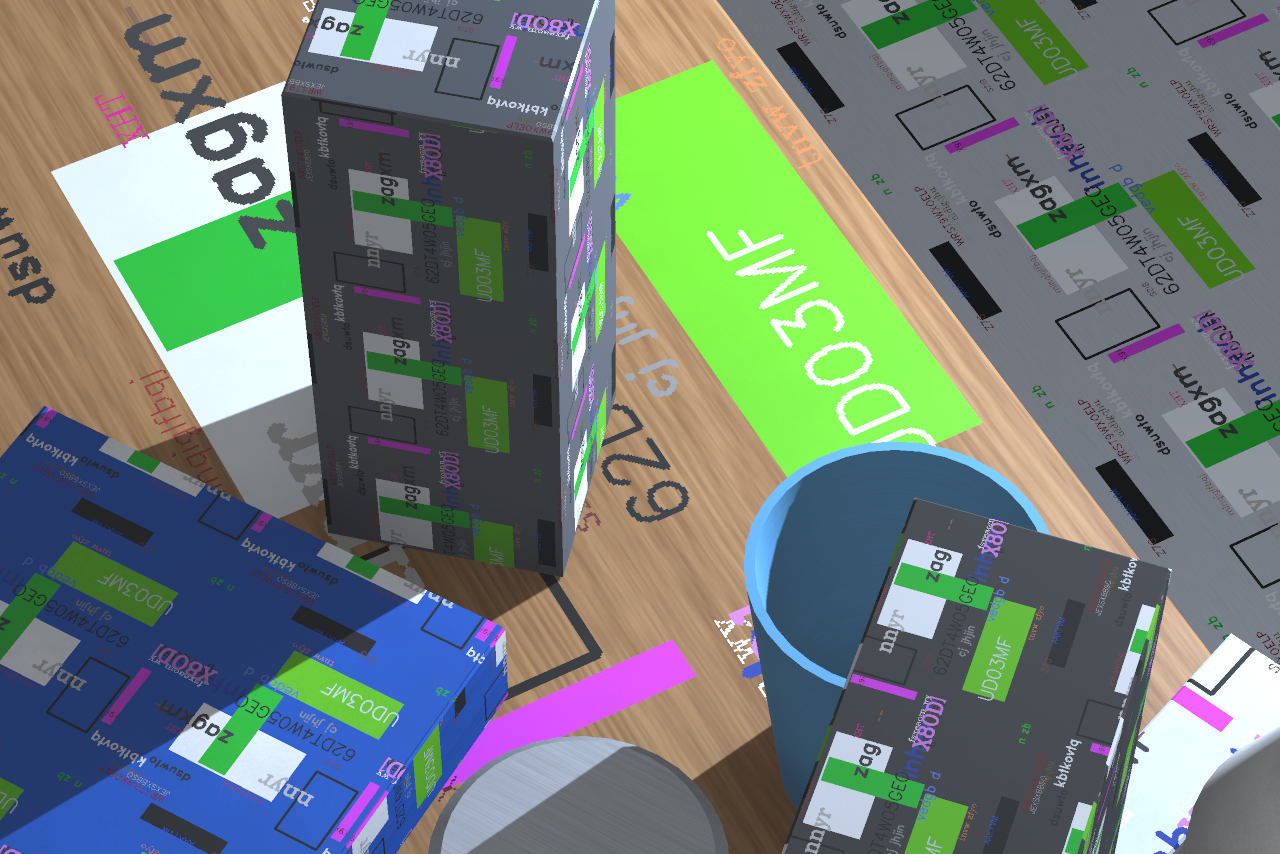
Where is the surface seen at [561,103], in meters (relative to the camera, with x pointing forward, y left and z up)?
(1.005, 0.021, 0.086)

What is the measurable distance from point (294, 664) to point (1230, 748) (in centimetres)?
26.9

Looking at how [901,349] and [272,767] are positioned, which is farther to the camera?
[901,349]

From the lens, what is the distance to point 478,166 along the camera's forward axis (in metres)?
1.013

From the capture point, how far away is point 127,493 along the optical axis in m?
1.133

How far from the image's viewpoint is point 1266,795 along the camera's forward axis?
85.8cm

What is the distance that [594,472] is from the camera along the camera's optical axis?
1183 millimetres

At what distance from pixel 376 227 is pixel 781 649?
16.1 cm

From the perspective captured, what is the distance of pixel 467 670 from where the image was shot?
43.13 inches

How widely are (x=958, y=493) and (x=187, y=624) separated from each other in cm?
22.8

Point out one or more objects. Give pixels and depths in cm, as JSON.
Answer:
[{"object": "box", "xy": [458, 267], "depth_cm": 104.9}]

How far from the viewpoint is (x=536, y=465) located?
3.657 feet

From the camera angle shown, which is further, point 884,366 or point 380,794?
point 884,366

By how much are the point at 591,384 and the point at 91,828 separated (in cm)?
20.4

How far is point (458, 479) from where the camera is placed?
3.705 ft

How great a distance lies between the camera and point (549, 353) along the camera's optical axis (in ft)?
3.513

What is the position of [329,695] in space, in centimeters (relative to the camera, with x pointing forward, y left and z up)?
(109.0, 8.9, -7.7)

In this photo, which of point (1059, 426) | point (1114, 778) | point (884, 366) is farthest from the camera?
point (1059, 426)
